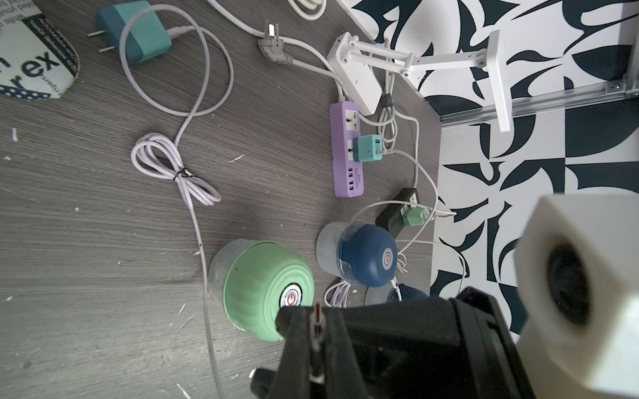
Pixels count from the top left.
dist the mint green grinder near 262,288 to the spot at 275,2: 370 millimetres
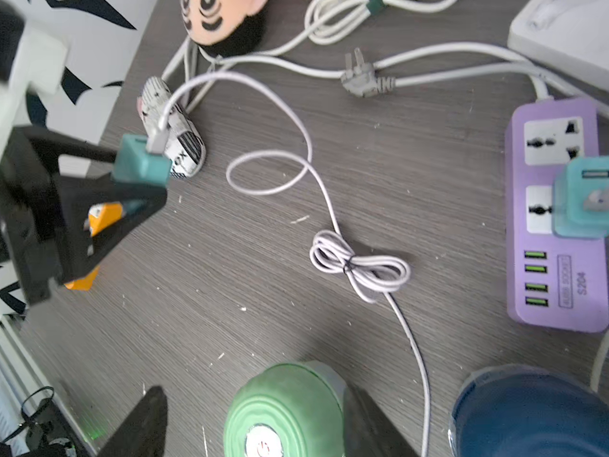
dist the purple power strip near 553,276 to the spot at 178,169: 388 millimetres
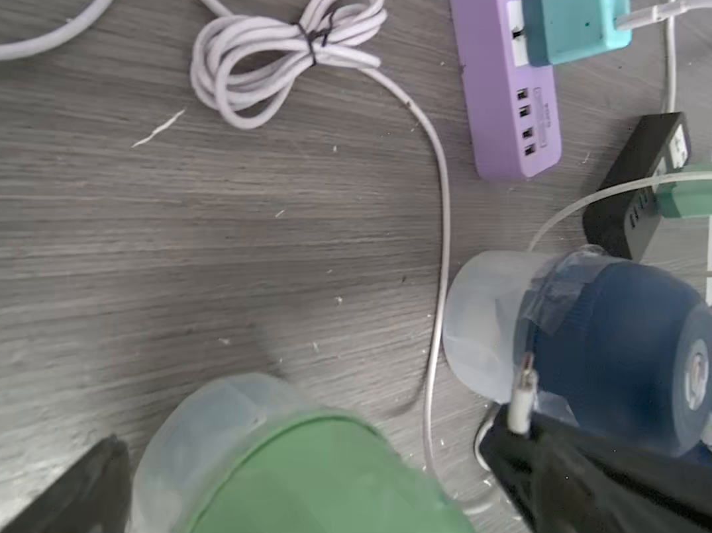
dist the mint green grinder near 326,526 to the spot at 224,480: 32 millimetres
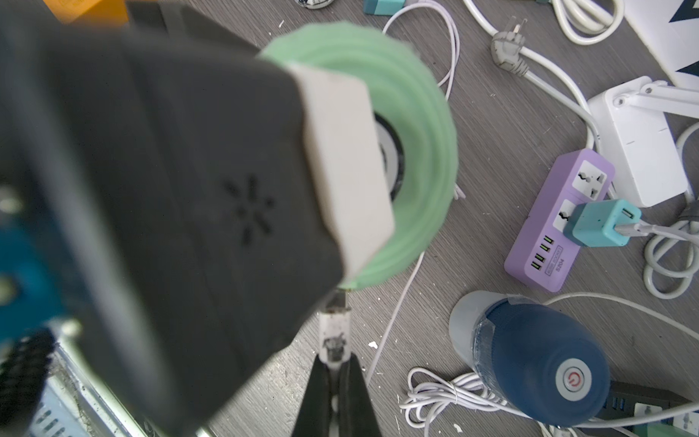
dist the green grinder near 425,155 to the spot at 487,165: 290 millimetres
